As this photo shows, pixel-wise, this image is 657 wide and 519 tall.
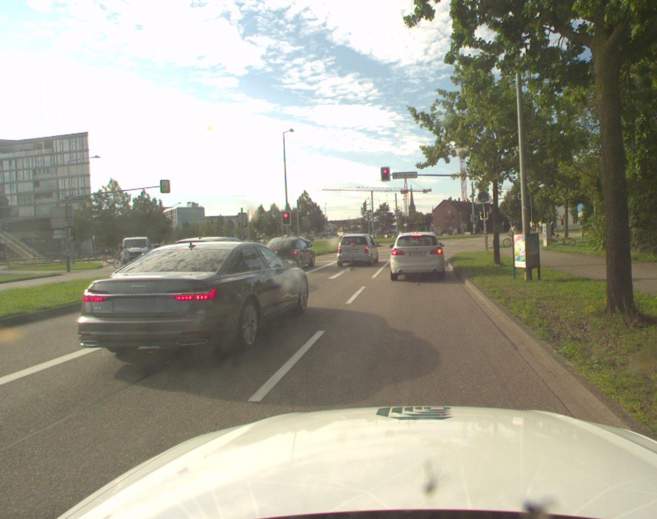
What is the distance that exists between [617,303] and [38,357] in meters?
7.35

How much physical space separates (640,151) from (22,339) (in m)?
11.1

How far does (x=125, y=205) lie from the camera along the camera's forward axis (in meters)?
85.0

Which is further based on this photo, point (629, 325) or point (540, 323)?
point (540, 323)

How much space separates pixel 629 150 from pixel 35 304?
12349 millimetres

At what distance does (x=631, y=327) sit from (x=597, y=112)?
3.02 meters

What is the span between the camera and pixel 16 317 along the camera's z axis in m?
9.90

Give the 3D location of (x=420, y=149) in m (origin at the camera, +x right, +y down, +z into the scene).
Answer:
(3.82, -4.40, 17.74)

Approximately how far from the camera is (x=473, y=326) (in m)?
7.09

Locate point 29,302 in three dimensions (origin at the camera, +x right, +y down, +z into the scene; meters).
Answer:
(-6.34, 0.87, 11.31)

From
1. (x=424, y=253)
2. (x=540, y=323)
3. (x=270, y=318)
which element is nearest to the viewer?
(x=540, y=323)

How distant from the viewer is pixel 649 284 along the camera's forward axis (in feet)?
28.7

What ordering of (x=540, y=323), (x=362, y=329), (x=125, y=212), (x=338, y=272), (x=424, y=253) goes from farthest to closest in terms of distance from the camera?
(x=125, y=212) → (x=338, y=272) → (x=424, y=253) → (x=362, y=329) → (x=540, y=323)

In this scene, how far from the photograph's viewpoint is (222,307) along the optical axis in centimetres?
577

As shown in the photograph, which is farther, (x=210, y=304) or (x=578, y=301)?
(x=578, y=301)

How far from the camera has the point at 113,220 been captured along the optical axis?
82451 millimetres

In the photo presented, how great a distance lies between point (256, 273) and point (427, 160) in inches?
482

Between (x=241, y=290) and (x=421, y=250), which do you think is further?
(x=421, y=250)

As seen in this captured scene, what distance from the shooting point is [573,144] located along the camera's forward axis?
485 inches

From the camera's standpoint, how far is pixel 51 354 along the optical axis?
693 cm

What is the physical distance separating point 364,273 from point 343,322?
1001 cm

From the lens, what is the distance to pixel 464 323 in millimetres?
7320

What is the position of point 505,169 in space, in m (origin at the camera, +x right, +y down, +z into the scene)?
(7.02, -3.48, 16.78)
